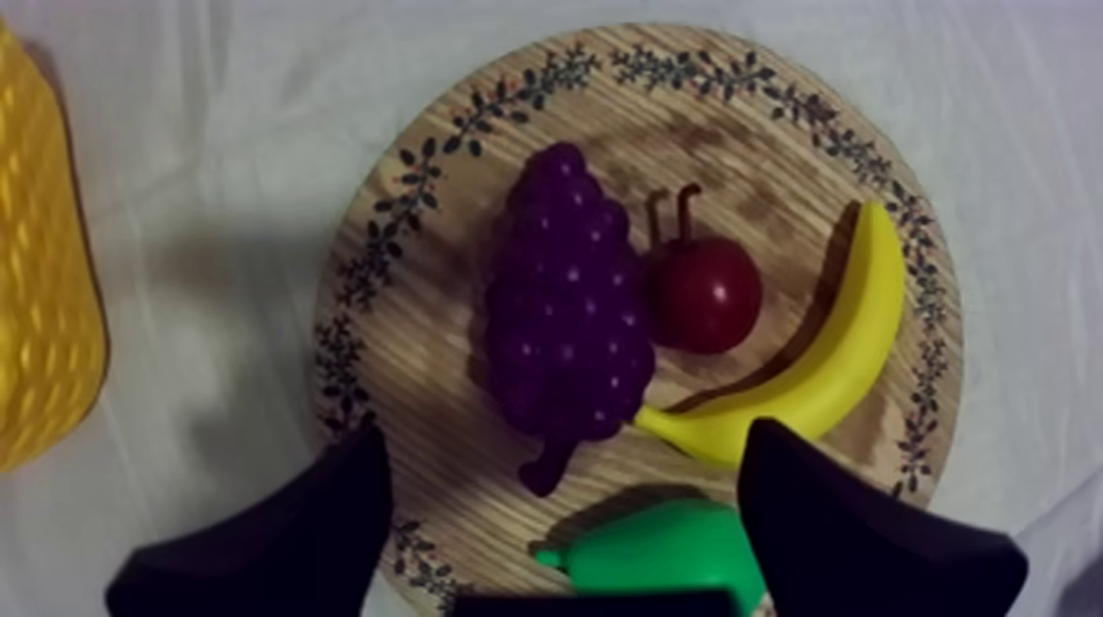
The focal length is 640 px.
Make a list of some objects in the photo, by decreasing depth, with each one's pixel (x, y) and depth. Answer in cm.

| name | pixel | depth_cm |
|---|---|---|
| round wooden plate | [778, 158] | 28.9 |
| yellow toy banana | [849, 353] | 25.8 |
| red toy cherry | [706, 296] | 24.4 |
| green toy pepper | [678, 545] | 23.6 |
| purple toy grapes | [572, 355] | 23.2 |
| yellow plastic basket | [53, 335] | 19.2 |

